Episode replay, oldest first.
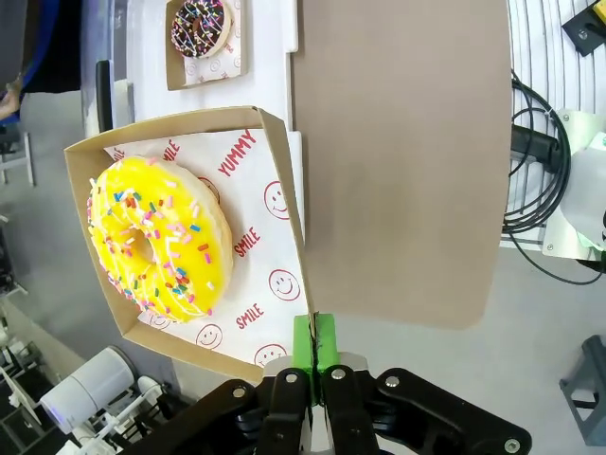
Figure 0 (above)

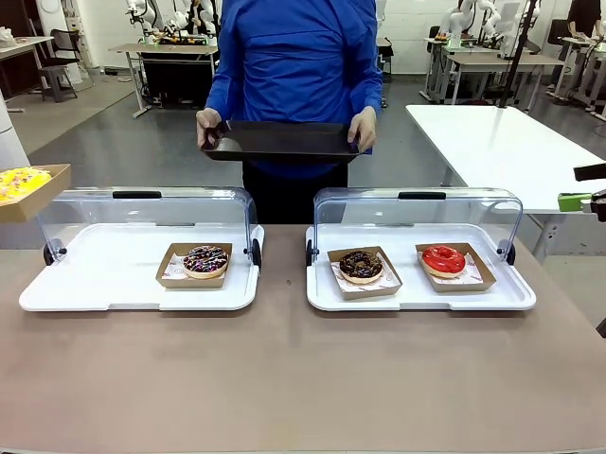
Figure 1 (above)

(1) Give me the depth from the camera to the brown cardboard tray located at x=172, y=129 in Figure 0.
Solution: About 15.0 cm
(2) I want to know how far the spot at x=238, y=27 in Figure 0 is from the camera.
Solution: About 40.4 cm
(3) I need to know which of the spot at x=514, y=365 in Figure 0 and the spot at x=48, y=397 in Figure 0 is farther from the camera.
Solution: The spot at x=48, y=397 in Figure 0
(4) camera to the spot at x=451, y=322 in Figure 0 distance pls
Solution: About 43.5 cm
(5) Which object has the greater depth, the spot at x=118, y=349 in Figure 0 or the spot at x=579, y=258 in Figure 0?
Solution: The spot at x=118, y=349 in Figure 0
